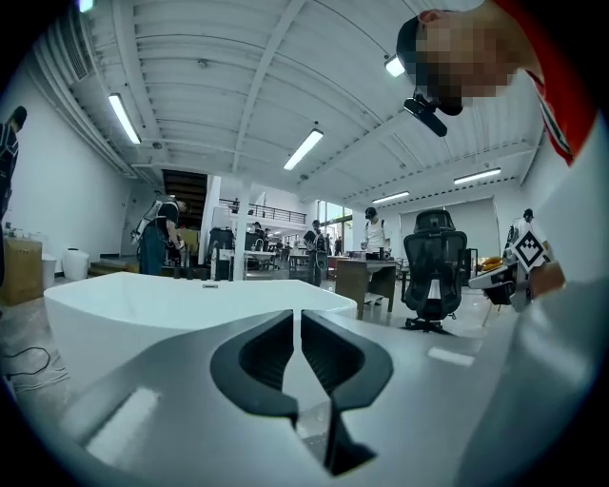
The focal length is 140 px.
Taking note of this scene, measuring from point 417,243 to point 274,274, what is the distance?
3.516 meters

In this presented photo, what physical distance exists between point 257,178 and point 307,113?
2231mm

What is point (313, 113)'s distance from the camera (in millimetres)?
1787

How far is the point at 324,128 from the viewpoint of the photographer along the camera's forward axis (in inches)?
82.32

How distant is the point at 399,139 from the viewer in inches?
79.97

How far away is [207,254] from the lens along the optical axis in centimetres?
333.7

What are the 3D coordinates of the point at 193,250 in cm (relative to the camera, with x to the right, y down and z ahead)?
(-261.5, 20.8, 297.0)

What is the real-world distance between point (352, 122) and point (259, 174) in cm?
263.0

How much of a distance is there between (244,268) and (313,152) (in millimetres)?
3082

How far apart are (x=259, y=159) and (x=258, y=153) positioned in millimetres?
211

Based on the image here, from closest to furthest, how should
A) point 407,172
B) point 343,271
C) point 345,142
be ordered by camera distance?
point 343,271, point 345,142, point 407,172

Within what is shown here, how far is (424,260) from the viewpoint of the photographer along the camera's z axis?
993 millimetres

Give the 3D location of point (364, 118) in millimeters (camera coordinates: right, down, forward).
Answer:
(981, -1957, 1751)

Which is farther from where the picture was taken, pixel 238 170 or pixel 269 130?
pixel 238 170

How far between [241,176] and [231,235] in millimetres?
1547

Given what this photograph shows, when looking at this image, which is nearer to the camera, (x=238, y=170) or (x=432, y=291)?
(x=432, y=291)

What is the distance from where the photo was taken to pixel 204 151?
2.549 m

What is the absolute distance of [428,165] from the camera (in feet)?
8.237

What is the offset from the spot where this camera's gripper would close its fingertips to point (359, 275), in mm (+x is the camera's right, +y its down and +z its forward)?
(652, 338, 1485)

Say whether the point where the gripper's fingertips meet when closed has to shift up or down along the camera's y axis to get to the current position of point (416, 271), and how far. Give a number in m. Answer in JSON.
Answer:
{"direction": "down", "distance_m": 0.204}

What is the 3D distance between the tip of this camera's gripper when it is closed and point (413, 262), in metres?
1.360

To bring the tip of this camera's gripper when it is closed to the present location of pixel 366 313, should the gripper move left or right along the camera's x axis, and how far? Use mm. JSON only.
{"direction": "right", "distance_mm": 911}

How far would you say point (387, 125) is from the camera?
5.613ft

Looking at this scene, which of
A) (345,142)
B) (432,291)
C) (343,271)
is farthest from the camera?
(345,142)

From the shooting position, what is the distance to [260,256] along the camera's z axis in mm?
3479

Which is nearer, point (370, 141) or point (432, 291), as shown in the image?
point (432, 291)

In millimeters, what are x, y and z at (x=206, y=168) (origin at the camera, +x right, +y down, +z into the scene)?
(-2320, -1762, 2856)
